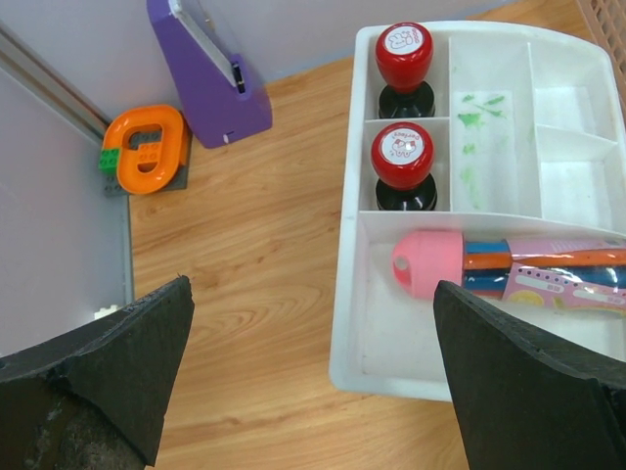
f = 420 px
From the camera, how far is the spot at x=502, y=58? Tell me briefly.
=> Around 0.286m.
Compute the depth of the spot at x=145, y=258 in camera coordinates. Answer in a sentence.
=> It's 0.573m away.
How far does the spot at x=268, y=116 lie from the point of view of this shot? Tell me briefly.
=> About 0.585m from the camera.
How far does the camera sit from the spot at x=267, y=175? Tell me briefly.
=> Somewhere near 0.575m.
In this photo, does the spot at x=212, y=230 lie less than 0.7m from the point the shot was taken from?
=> yes
